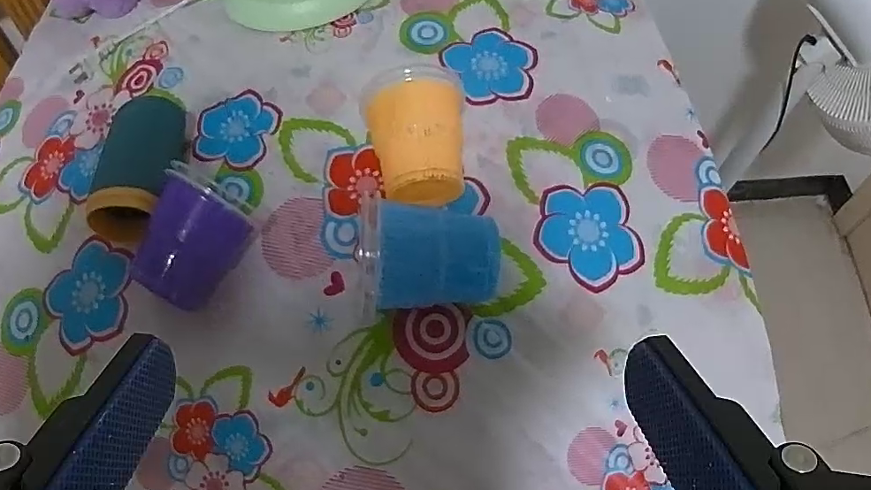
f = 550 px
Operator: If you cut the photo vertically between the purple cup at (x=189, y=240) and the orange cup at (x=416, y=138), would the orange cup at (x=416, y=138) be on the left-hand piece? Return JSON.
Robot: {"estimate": "no"}
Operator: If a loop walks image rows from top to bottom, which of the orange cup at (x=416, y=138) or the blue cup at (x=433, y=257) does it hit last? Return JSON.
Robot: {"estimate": "the blue cup"}
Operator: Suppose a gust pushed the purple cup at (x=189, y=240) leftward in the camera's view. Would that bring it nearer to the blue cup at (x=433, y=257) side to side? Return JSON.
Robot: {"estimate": "no"}
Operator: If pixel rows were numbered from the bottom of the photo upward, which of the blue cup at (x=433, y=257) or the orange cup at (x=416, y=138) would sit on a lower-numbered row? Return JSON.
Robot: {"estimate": "the blue cup"}
